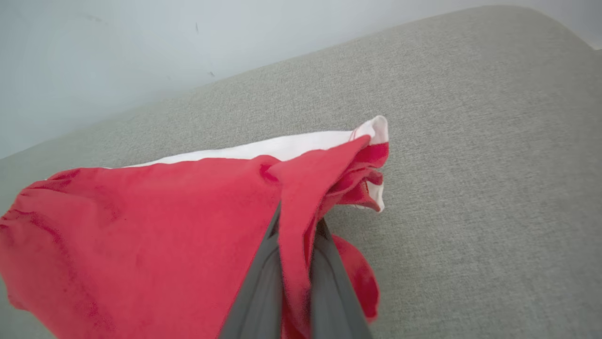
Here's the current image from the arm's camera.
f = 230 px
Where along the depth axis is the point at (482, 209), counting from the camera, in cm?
I'd say 14.6 centimeters.
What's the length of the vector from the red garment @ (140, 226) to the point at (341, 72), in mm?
My estimate is 232 millimeters.
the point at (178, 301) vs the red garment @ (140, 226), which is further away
The red garment @ (140, 226), it's more distant.
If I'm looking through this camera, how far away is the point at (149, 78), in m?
0.481 meters, roughly.
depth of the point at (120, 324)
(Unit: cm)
Approximately 14.0 centimeters.
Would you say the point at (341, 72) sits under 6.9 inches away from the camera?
No
